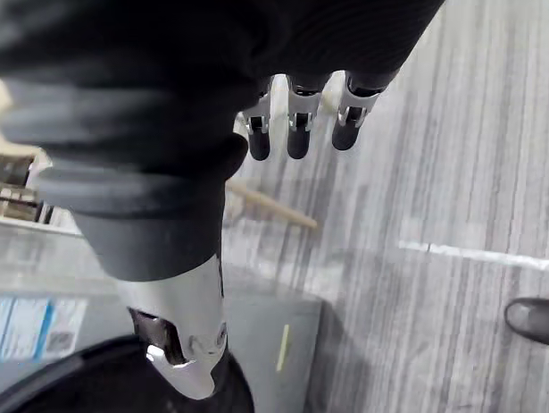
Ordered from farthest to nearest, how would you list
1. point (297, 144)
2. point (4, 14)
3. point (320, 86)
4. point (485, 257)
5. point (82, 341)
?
point (485, 257)
point (82, 341)
point (297, 144)
point (320, 86)
point (4, 14)

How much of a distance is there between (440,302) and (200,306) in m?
0.559

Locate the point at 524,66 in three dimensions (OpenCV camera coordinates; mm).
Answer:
(474, -265, 521)

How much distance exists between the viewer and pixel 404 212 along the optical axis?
580 millimetres

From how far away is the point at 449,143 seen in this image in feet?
1.856

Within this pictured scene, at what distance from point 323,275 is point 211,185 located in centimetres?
63.9

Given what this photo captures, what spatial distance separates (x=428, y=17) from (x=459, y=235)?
544mm

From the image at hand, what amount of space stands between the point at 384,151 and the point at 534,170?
267mm

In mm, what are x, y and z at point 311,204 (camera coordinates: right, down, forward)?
(100, -5, 739)

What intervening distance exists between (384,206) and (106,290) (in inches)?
21.57

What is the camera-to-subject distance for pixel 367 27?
0.066 m

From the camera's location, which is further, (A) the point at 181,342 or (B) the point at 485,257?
(B) the point at 485,257

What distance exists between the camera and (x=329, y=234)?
26.65 inches

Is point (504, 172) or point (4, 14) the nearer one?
point (4, 14)

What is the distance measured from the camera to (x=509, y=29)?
1.822 ft

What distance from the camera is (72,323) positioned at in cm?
27.6

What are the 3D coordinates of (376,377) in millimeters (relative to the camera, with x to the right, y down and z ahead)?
(200, 336, 520)

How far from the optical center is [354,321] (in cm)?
57.6

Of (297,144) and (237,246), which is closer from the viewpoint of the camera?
(297,144)

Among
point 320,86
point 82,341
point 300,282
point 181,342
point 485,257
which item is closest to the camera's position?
point 181,342

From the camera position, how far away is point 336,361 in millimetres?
574

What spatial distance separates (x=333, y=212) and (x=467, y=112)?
342mm

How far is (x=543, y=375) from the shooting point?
0.387 m
